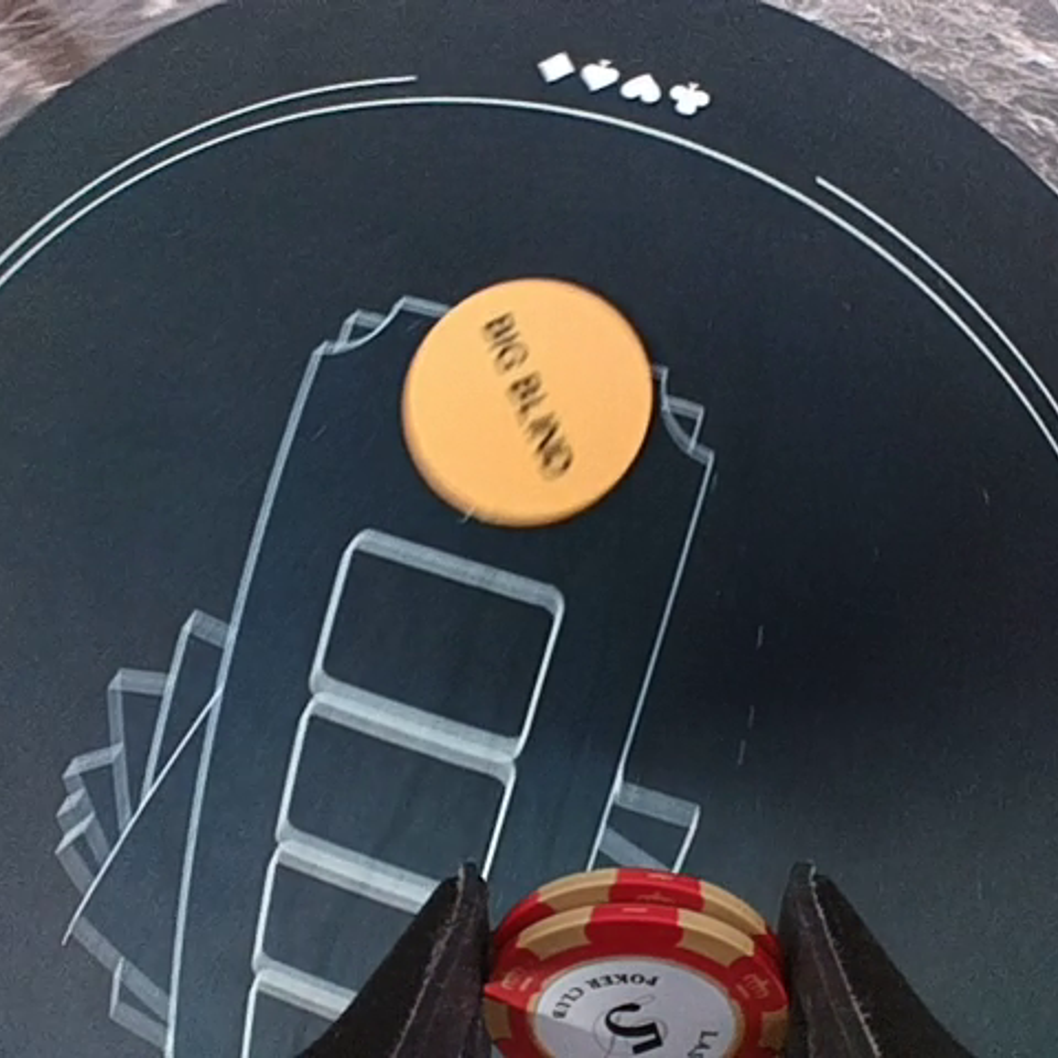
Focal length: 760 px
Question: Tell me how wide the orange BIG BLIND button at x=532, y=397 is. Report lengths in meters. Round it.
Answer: Around 0.05 m, I'd say.

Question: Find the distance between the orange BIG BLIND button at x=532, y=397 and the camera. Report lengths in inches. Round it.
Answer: Somewhere near 6 in.

